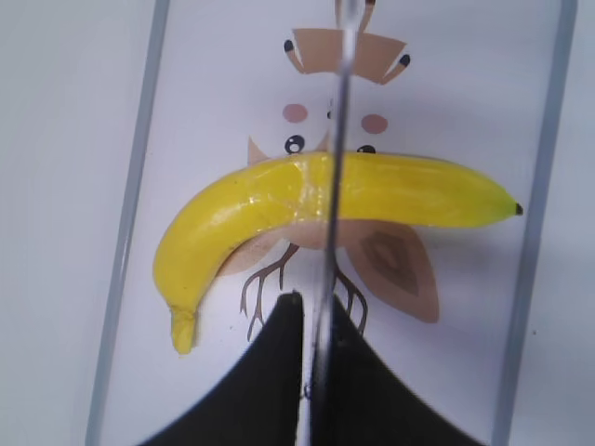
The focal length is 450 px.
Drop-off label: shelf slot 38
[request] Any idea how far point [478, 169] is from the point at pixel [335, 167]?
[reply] Straight line: 3.3 in.
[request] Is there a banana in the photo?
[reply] Yes, there is.
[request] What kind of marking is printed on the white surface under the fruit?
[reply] A cartoon animal drawing.
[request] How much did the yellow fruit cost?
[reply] The photo can't show that.
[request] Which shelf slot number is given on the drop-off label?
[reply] The label gives shelf slot 38.
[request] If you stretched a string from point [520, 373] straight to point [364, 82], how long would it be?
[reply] 6.9 in
